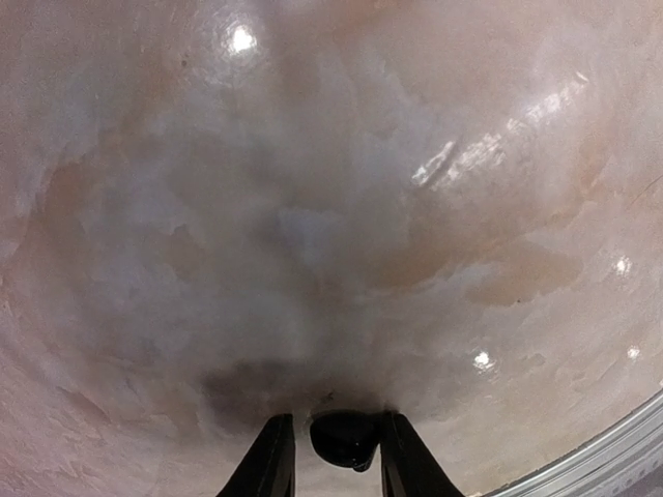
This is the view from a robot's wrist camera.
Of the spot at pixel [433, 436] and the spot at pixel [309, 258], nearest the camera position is the spot at pixel [309, 258].
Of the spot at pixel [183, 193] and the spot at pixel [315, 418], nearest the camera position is the spot at pixel [183, 193].
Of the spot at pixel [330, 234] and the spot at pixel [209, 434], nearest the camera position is the spot at pixel [330, 234].
